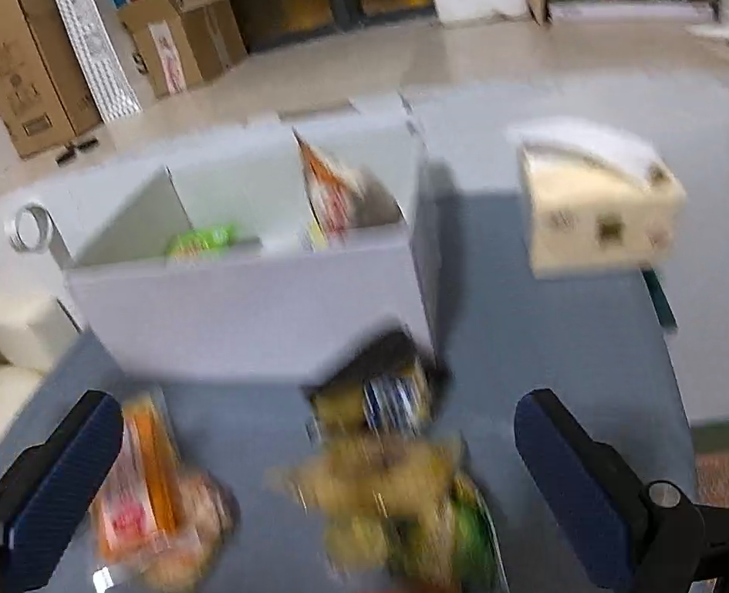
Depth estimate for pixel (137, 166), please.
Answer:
About 57.1 cm.
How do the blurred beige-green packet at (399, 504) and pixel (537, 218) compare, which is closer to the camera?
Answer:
The blurred beige-green packet at (399, 504).
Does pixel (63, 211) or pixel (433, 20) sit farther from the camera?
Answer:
Pixel (433, 20).
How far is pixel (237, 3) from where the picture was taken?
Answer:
About 90.4 cm.
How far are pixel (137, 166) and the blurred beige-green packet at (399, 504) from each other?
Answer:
About 55.3 cm.
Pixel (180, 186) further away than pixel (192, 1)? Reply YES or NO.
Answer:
NO.
